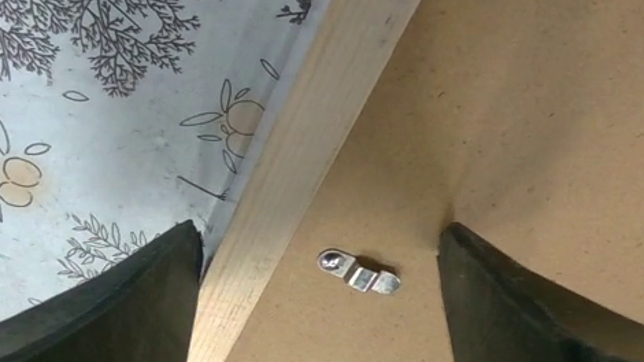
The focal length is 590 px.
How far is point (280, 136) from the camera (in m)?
0.12
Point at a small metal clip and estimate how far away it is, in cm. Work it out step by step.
Location: (365, 277)
Opposite edges: (318, 256), (396, 290)
Size in pixels = sqrt((396 - 318)**2 + (290 - 256)**2) = 85 px
Physical size ~ 2.4 cm
Depth = focal length * physical size / size in pixels = 590 * 2.4 / 85 = 16.7 cm
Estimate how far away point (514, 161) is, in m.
0.14
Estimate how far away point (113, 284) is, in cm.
9.9
